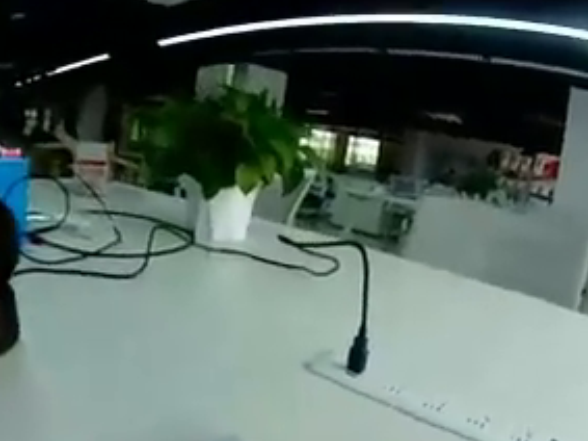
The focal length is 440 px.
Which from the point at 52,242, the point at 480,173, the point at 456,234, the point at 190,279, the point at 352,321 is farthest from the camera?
the point at 480,173

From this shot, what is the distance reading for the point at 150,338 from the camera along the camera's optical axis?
0.412 metres

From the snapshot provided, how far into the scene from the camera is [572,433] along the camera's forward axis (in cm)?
30.0

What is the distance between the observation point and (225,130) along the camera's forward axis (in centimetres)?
78.8

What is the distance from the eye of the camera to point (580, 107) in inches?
164.14

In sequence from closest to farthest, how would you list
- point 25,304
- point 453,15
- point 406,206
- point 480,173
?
point 25,304 → point 453,15 → point 406,206 → point 480,173

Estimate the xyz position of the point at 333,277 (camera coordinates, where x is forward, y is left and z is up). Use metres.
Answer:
(0.738, -0.067, -0.096)

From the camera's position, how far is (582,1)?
8.409ft

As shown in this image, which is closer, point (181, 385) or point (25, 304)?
point (181, 385)

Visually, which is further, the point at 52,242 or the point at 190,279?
the point at 52,242

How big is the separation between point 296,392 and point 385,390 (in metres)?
0.083

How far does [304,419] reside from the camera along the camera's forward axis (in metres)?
0.309

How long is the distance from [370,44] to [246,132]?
4.173m

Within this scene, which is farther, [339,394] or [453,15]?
[453,15]

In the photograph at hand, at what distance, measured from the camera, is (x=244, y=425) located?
11.44 inches

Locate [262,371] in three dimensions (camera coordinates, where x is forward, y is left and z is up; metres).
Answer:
(0.377, 0.029, -0.134)

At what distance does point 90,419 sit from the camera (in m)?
0.265

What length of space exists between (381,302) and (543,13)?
3.578m

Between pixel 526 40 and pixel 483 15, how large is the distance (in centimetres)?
74.6

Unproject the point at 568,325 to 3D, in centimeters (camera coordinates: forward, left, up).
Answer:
(62.4, -46.1, -16.7)

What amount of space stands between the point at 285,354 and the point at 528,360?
0.303 metres

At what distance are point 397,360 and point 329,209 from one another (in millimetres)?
4110

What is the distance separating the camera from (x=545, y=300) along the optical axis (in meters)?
0.772
